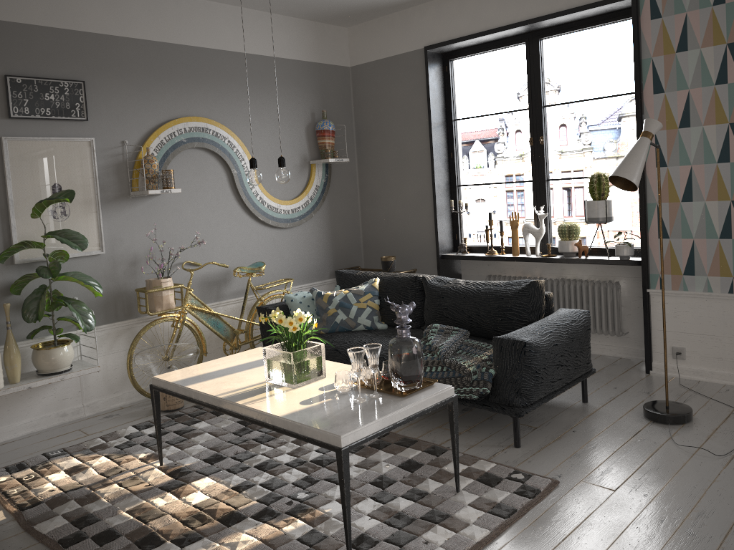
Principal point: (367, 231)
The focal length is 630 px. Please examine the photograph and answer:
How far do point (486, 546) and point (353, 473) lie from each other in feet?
2.83

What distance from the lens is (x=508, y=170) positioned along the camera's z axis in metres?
40.1

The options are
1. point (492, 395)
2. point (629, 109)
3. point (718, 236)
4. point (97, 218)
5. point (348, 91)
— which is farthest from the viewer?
point (629, 109)

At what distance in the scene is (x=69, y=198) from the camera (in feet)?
12.7

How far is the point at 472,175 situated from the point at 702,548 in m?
40.4

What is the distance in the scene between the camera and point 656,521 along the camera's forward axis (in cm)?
256

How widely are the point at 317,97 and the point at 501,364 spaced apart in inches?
134

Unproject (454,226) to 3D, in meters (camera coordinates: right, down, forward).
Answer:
(0.80, -0.05, 5.76)

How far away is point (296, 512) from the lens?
9.13ft

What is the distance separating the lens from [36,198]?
410cm

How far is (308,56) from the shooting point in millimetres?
5814

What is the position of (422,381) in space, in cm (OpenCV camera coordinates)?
(26, 69, 294)

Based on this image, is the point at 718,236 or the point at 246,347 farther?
the point at 246,347

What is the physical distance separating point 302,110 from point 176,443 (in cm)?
317

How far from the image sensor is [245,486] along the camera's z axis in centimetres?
307

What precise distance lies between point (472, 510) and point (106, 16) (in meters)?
3.95

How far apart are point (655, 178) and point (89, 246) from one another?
3.90m

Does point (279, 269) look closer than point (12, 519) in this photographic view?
No

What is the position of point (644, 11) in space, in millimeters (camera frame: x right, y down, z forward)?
(1872, -1488, 4274)

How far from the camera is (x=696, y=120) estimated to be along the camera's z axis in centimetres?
412

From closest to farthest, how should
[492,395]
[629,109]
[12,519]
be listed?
[12,519] < [492,395] < [629,109]

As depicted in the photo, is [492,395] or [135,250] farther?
[135,250]

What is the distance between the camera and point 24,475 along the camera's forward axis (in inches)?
132
